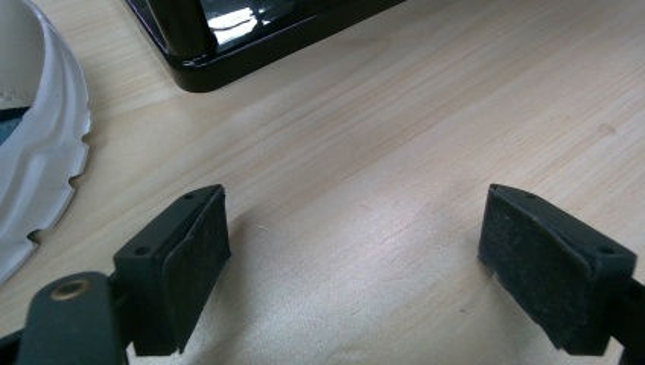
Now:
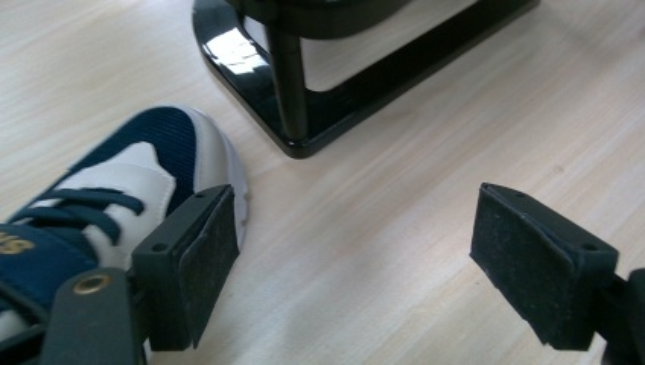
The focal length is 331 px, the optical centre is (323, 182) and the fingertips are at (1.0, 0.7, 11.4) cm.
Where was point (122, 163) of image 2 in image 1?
out of view
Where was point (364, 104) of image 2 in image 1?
[307, 17]
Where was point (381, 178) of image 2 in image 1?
[319, 127]
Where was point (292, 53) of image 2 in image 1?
out of view
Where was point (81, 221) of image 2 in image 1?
out of view
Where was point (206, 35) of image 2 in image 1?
out of view
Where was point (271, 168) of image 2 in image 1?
[150, 103]
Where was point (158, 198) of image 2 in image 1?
out of view
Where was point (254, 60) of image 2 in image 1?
out of view
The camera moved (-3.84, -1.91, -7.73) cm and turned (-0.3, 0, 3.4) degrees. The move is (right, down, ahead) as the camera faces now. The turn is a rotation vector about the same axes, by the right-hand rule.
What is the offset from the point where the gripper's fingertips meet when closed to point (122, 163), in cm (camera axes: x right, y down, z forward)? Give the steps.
Match in image 1: out of view, so can't triangulate
Depth ≈ 15.3 cm
Right of the camera = (x - centre x) × depth / focal length = (122 - 323) × 15.3 / 331 = -9.3 cm
Down from the camera = (y - centre y) × depth / focal length = (163 - 182) × 15.3 / 331 = -0.9 cm
Offset = (right, down, depth) - fingertips = (-9.3, -0.9, 15.3) - (1.0, 0.7, 11.4) = (-10.3, -1.6, 3.9) cm
If I closed now, would that point be between the fingertips? no
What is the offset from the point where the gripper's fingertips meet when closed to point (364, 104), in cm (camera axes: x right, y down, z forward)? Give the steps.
Match in image 1: (307, 17)
Lens distortion: small
With the camera's turn undone = (307, 17) rotated by (0.3, 0, -3.4) degrees = (297, 16)
Shift in y = 16 - 104 = -88 px
Pixels from centre = 16 - 182 = -166 px
Depth = (focal length × move down - pixels from centre × move ahead) / shift = (331 × (-1.91) - (-166) × (-7.73)) / (-88) = (-632.21 - 1283.18) / (-88) = -1915.39 / (-88) = 21.8 cm
Right of the camera = (x - centre x) × depth / focal length = (364 - 323) × 21.8 / 331 = 2.7 cm
Down from the camera = (y - centre y) × depth / focal length = (104 - 182) × 21.8 / 331 = -5.1 cm
Offset = (right, down, depth) - fingertips = (2.7, -5.1, 21.8) - (1.0, 0.7, 11.4) = (1.7, -5.8, 10.4) cm
If I closed now, would that point be between the fingertips? no
